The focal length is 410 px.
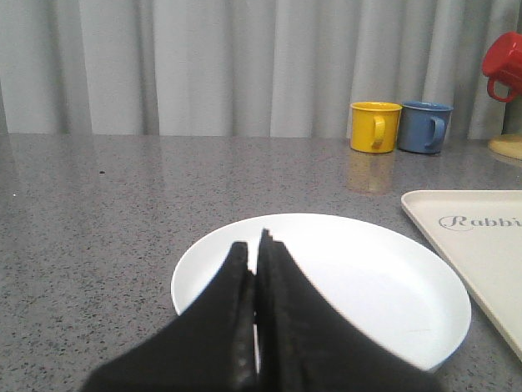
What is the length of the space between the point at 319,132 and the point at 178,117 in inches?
9.75

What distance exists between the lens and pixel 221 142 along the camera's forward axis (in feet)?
2.230

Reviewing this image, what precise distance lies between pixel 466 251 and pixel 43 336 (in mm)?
309

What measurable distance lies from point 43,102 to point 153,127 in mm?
185

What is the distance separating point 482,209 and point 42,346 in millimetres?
396

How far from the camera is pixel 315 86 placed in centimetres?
69.3

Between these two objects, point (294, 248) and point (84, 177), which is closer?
point (294, 248)

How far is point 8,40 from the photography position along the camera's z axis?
65.6 cm

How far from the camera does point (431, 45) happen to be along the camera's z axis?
0.673 meters

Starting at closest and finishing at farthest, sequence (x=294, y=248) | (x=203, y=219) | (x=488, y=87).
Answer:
(x=294, y=248) < (x=203, y=219) < (x=488, y=87)

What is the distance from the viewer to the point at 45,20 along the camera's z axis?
2.160ft

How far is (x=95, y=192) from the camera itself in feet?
1.496

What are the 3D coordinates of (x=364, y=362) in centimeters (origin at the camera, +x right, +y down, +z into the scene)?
(1.6, 2.5, 6.4)

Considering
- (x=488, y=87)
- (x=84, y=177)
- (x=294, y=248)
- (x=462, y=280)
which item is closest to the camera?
(x=462, y=280)

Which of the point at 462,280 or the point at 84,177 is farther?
the point at 84,177

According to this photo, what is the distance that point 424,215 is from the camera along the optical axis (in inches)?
15.72

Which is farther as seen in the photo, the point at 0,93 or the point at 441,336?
the point at 0,93

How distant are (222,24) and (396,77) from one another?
305 mm

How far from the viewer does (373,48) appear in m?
0.664

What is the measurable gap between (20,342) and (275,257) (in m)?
0.203

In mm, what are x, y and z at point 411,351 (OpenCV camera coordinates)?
(84, 87, 234)

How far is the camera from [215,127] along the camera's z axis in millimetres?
709

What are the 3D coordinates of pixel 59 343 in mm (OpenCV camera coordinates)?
(-114, 84, 238)
